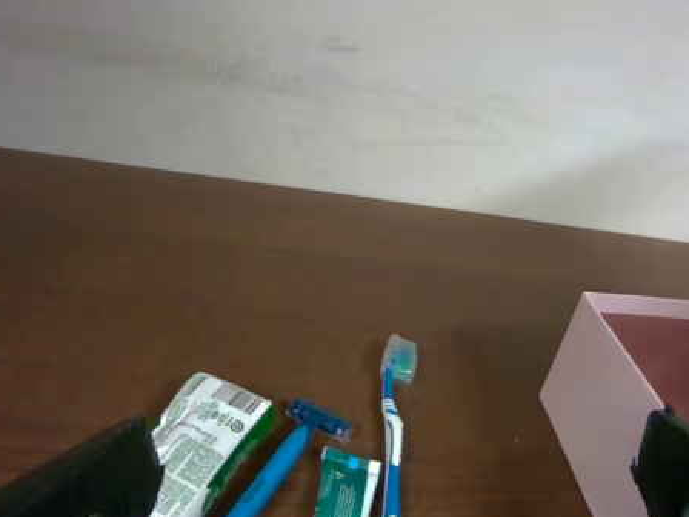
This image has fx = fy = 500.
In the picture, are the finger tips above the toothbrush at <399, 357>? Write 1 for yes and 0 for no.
0

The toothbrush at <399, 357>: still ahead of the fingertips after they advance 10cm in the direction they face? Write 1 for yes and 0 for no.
1

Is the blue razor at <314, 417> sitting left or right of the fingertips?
left

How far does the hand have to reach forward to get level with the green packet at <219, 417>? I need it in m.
0.128m

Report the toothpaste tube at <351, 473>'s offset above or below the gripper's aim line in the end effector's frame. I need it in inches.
5.9in down

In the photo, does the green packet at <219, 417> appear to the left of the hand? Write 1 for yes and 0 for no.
1

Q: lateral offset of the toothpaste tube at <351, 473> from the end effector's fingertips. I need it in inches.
1.1in to the left

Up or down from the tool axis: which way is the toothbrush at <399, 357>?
down

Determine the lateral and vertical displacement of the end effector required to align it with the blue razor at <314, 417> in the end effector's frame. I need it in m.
0.053m to the left and 0.143m down

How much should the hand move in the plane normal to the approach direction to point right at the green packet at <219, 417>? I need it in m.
0.096m to the left and 0.116m down

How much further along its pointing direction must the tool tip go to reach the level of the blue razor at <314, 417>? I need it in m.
0.158m

